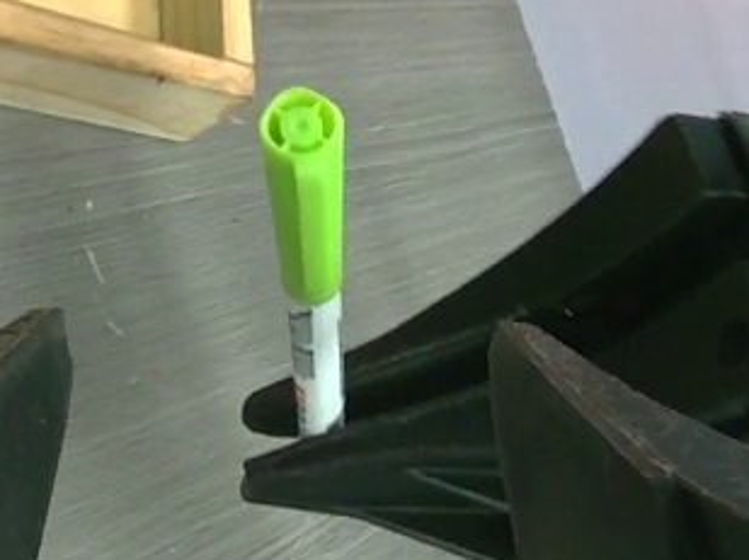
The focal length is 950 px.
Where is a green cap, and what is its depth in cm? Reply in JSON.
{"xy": [299, 127], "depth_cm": 13.9}
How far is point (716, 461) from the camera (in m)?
0.088
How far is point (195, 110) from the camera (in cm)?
39.3
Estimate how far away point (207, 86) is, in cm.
37.4
